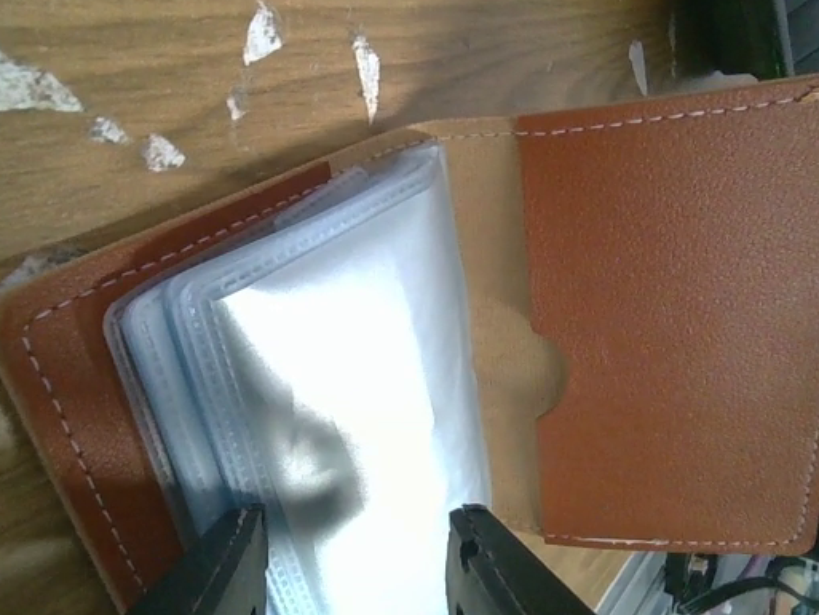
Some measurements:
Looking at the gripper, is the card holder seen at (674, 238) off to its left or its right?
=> right
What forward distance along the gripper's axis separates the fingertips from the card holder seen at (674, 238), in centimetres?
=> 3.0 centimetres
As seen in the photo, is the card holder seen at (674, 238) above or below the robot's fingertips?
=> above
